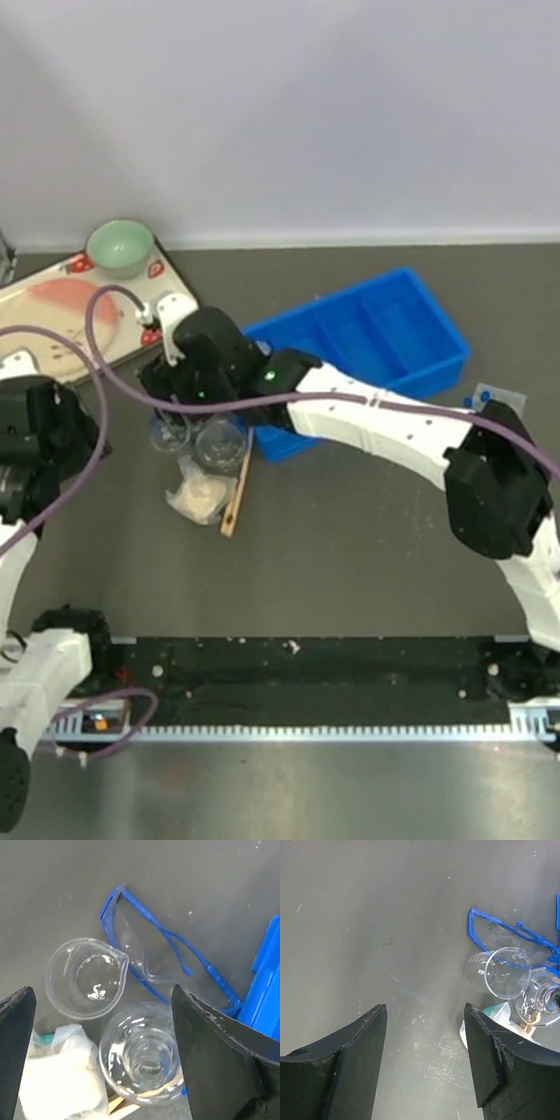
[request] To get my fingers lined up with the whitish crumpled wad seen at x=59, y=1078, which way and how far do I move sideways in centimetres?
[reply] left: 3.7cm
